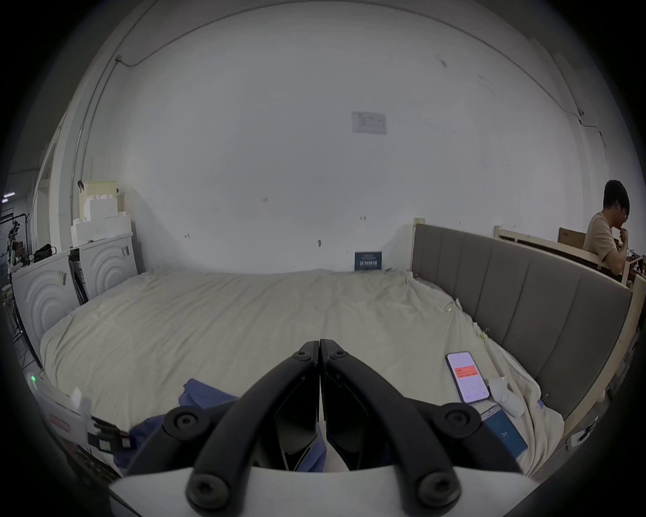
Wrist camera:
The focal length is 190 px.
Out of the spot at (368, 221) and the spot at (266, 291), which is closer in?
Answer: The spot at (266, 291)
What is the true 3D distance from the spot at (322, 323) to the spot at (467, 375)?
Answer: 0.463 m
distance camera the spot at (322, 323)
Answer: 0.613 m
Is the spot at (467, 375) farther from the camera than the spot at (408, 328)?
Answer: Nope
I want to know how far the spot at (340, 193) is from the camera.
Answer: 1.111 m
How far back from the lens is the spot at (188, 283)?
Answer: 0.943 m
